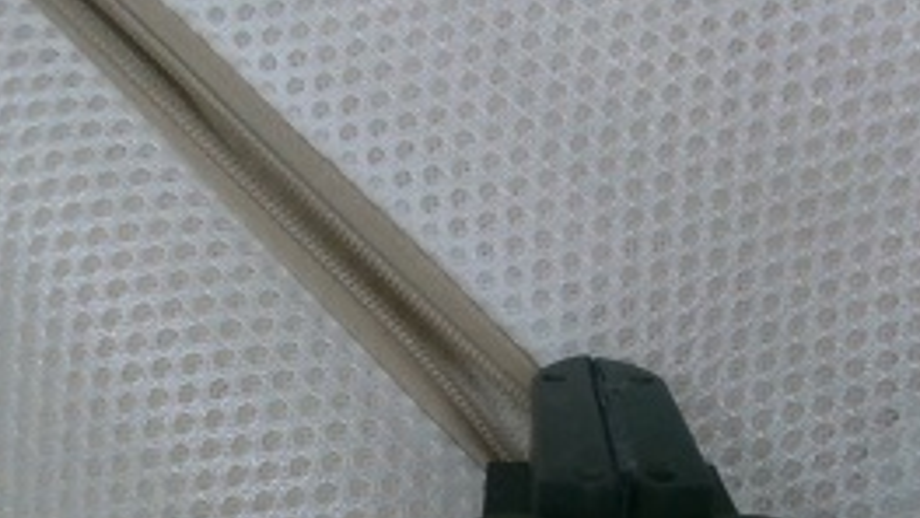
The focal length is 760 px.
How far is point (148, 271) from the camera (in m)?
0.121
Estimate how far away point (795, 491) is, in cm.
9.6
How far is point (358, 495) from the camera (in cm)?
10.2
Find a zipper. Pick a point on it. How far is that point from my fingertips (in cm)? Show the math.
Where the fingertips would meet: pixel (583, 422), depth: about 11.2 cm
Zipper: pixel (274, 201), depth: about 12.0 cm
Forward = object depth - fingertip depth = 12.0 - 11.2 = 0.8 cm
Right of the fingertips: about -4.8 cm
Down from the fingertips: about -3.4 cm
Total distance = sqrt(forward^2 + right^2 + down^2) = sqrt(0.8^2 + (-4.8)^2 + (-3.4)^2) = 5.9 cm
